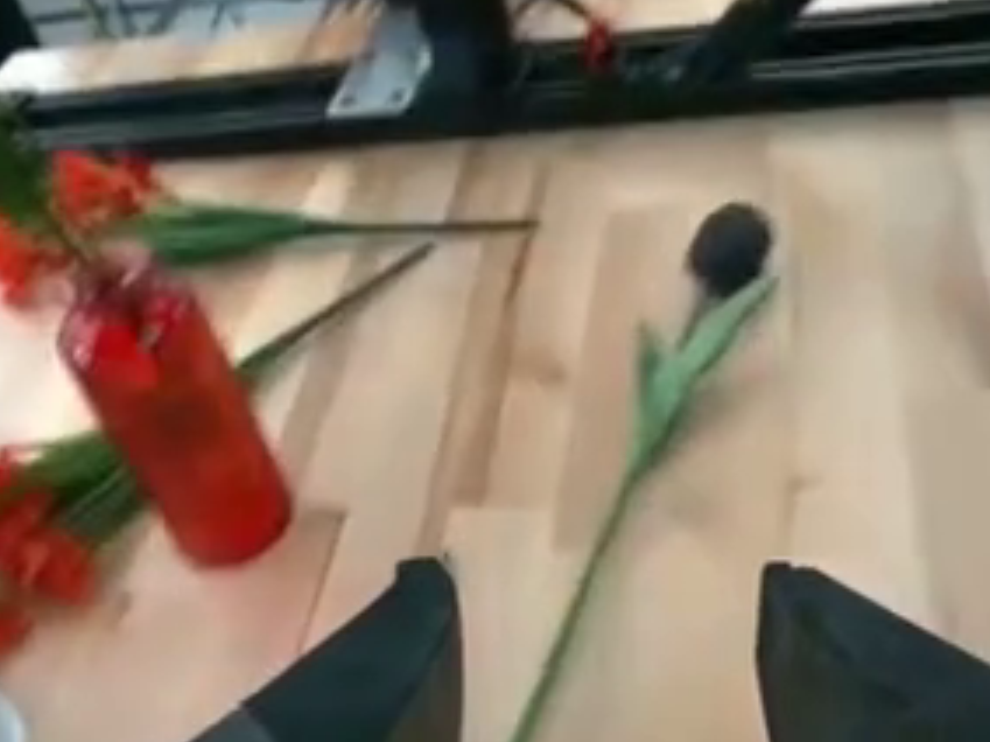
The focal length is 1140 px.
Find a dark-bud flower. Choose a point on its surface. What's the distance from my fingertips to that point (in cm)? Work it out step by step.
Where the fingertips would meet: pixel (615, 611), depth ~ 11.0 cm
Dark-bud flower: pixel (729, 243), depth ~ 50.0 cm
Forward = object depth - fingertip depth = 50.0 - 11.0 = 39.0 cm
Right of the fingertips ~ 8.6 cm
Down from the fingertips ~ -9.4 cm
Total distance = sqrt(forward**2 + right**2 + down**2) = sqrt(39.0**2 + 8.6**2 + (-9.4)**2) = 41.0 cm
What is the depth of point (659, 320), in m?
0.515
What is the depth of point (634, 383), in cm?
48.9
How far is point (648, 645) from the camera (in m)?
0.394
